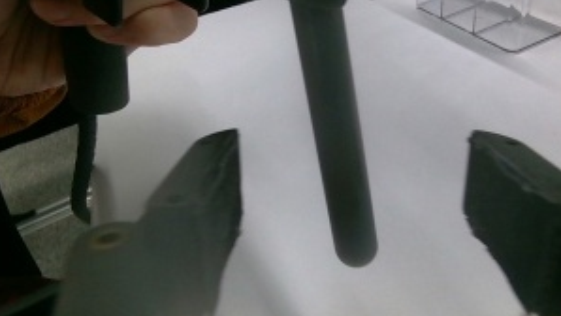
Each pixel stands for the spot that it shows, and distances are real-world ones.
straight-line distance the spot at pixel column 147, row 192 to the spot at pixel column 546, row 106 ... 26.0cm
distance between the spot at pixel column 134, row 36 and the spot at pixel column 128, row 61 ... 31.0cm
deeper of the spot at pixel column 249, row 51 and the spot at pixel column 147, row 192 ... The spot at pixel column 249, row 51
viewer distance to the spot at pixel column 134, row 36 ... 15.5cm
